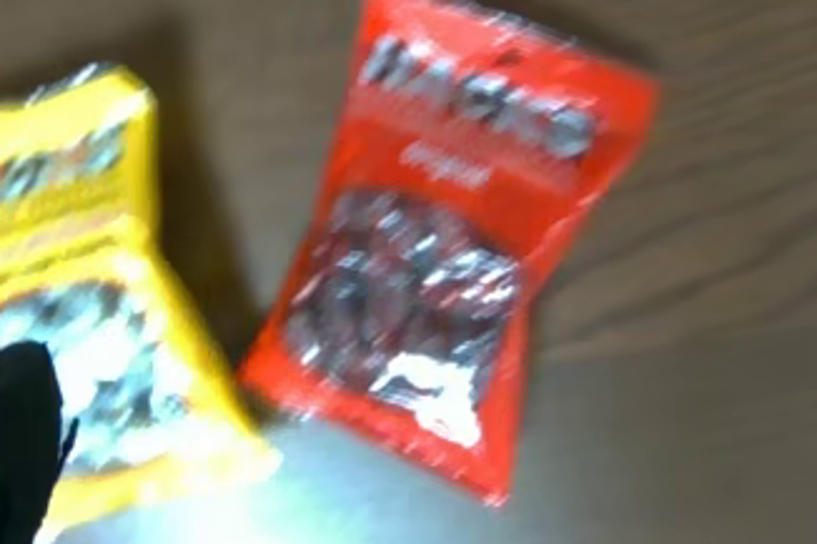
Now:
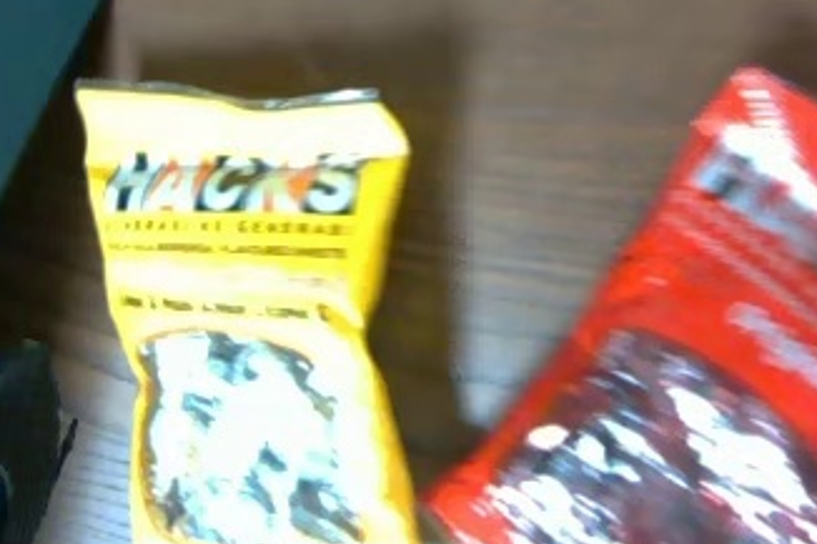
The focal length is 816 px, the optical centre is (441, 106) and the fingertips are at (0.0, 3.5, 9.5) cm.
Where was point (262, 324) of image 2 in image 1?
[67, 268]
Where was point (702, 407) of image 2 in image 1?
[404, 227]
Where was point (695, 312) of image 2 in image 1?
[380, 163]
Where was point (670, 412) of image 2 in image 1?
[384, 239]
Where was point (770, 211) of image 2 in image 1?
[413, 81]
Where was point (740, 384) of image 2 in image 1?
[422, 201]
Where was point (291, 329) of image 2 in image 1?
[92, 262]
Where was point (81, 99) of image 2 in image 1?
out of view
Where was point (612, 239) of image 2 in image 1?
[327, 140]
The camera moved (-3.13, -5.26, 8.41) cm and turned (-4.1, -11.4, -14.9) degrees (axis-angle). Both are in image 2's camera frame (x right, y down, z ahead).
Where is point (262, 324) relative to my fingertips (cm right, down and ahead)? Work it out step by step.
In image 1: (67, 268)
Lens distortion: small
Without the rotation = (67, 268) rotated by (4.1, 11.4, 14.9) degrees = (231, 126)
Disparity in y = 126 − 324 = -198 px
Pixels from centre = 126 − 106 = 20 px
Depth = (focal length × move down − pixels from centre × move ahead) / disparity = (816 × (-5.26) − 20 × 8.41) / (-198) = (-4292.16 − 168.2) / (-198) = -4460.36 / (-198) = 22.5 cm
Right of the camera = (x − centre x) × depth / focal length = (262 − 441) × 22.5 / 816 = -4.9 cm
Down from the camera = (y − centre y) × depth / focal length = (324 − 106) × 22.5 / 816 = 6.0 cm
Offset = (right, down, depth) − fingertips = (-4.9, 6.0, 22.5) − (0.0, 3.5, 9.5) = (-4.9, 2.5, 13.0) cm
Between the fingers? no
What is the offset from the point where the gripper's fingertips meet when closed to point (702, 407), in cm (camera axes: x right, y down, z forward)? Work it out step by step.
In image 1: (404, 227)
Lens distortion: small
Without the rotation = (404, 227) rotated by (4.1, 11.4, 14.9) degrees = (543, 177)
Disparity in y = 177 − 407 = -230 px
Pixels from centre = 177 − 106 = 71 px
Depth = (focal length × move down − pixels from centre × move ahead) / disparity = (816 × (-5.26) − 71 × 8.41) / (-230) = (-4292.16 − 597.11) / (-230) = -4889.27 / (-230) = 21.3 cm
Right of the camera = (x − centre x) × depth / focal length = (702 − 441) × 21.3 / 816 = 6.8 cm
Down from the camera = (y − centre y) × depth / focal length = (407 − 106) × 21.3 / 816 = 7.9 cm
Offset = (right, down, depth) − fingertips = (6.8, 7.9, 21.3) − (0.0, 3.5, 9.5) = (6.8, 4.4, 11.8) cm
Between the fingers? no
